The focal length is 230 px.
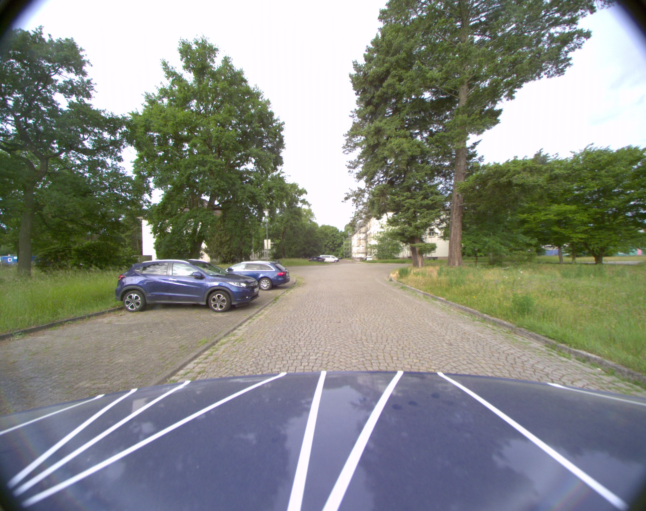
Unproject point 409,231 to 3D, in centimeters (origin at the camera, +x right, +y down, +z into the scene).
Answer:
(680, -207, 1811)

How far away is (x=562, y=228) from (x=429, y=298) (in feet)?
74.3

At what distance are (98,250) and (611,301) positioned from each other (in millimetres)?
35370

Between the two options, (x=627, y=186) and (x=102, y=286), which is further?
(x=627, y=186)

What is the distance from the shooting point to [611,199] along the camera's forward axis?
20310 millimetres

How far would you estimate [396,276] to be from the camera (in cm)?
1670

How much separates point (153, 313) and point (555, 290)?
12734 millimetres

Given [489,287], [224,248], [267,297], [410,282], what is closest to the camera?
[489,287]

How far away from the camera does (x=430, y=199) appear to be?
18652 millimetres

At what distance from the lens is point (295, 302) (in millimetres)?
8806

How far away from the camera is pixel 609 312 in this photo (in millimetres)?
5206

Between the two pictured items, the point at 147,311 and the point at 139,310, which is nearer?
the point at 139,310

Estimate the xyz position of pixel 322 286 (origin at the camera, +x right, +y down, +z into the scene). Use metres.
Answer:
(-0.11, 1.65, 13.32)

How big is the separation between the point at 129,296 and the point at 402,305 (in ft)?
28.0

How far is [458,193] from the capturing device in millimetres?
16080

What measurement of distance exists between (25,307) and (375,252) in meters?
47.7

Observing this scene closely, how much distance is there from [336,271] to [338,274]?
13.4 feet

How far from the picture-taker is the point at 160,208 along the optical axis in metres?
27.4

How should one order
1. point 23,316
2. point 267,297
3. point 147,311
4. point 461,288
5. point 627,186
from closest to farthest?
point 23,316
point 147,311
point 461,288
point 267,297
point 627,186

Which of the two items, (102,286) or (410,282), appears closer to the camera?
(102,286)

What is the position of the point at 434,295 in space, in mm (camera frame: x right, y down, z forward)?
(4388, 1491, 9068)

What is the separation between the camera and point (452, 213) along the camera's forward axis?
58.4 ft

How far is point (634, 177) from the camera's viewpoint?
19.3 m
